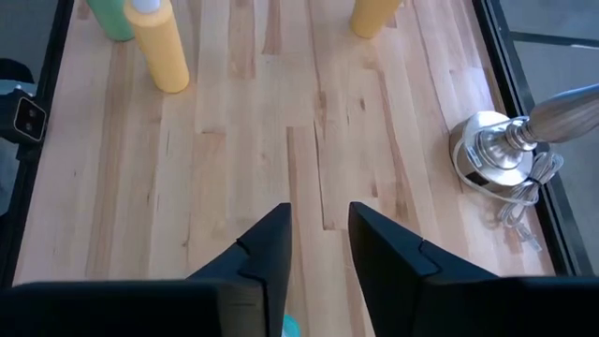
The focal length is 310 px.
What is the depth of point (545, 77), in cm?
178.1
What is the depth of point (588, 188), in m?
1.521
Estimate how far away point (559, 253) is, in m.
0.456
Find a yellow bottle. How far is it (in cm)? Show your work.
Pixel: (165, 46)
Opposite edges: (140, 49), (179, 39)
Span in pixels = sqrt((179 - 140)**2 + (49 - 39)**2) = 40 px
Actual span ~ 4.6 cm
Depth = focal length * actual span / span in pixels = 310 * 4.6 / 40 = 35.6 cm
